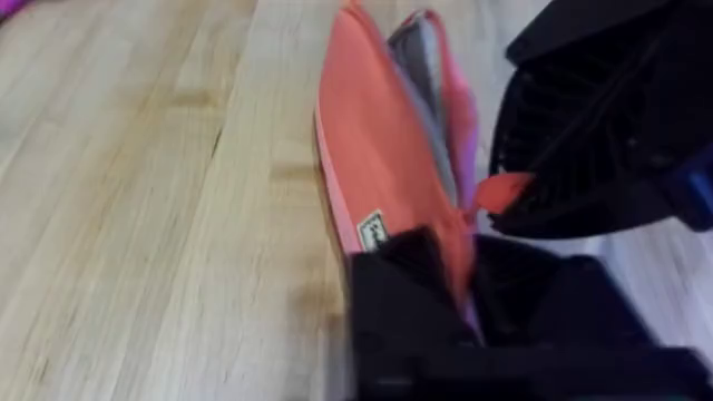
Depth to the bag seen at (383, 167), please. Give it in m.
0.21 meters
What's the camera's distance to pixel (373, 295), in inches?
6 inches
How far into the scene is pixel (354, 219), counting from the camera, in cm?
22 centimeters
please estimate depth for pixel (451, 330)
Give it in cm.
13 centimeters
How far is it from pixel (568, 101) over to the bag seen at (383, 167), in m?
0.09 meters
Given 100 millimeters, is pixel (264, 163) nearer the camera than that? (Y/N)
N
